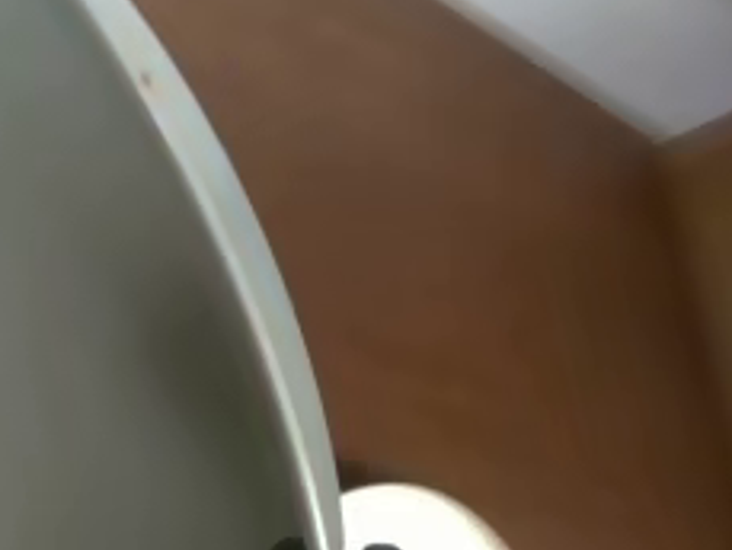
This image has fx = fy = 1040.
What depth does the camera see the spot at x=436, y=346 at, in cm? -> About 53 cm from the camera.
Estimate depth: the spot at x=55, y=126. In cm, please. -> The depth is 11 cm.
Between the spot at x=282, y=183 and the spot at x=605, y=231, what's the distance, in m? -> The distance is about 0.32 m.
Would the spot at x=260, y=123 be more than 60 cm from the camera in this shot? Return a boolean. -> false
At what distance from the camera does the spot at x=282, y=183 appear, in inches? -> Its depth is about 19 in.
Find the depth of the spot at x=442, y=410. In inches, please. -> Around 20 in.
